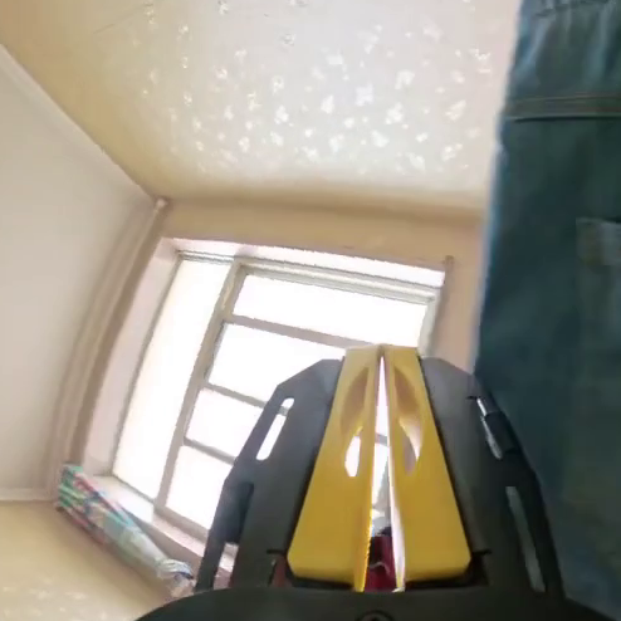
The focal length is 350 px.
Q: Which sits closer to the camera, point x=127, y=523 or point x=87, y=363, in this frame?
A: point x=127, y=523
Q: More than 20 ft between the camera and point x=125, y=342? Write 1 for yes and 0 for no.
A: 0
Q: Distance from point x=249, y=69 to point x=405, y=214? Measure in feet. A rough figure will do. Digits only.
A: 4
